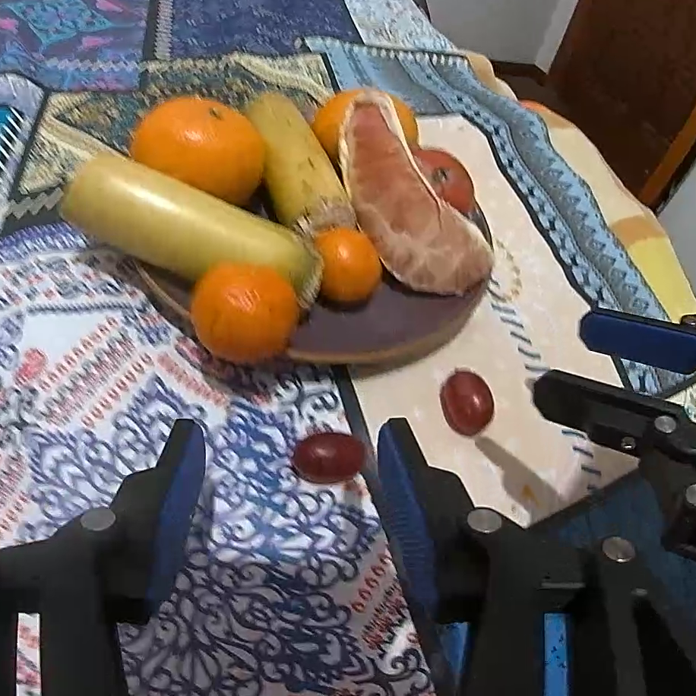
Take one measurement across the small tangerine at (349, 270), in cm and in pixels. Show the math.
Real size ≈ 3.4 cm
Edges: (344, 227), (354, 305)
Size in pixels = √((354 - 344)² + (305 - 227)²) = 79 px
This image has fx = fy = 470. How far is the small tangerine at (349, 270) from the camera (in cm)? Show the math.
Distance from the camera = focal length · real size / size in pixels = 470 · 3.4 / 79 = 20.2 cm
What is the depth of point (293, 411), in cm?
18.5
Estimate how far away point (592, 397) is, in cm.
12.0
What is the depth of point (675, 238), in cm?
100.9
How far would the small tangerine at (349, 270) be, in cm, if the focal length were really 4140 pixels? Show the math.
Distance from the camera = focal length · real size / size in pixels = 4140 · 3.4 / 79 = 178.2 cm
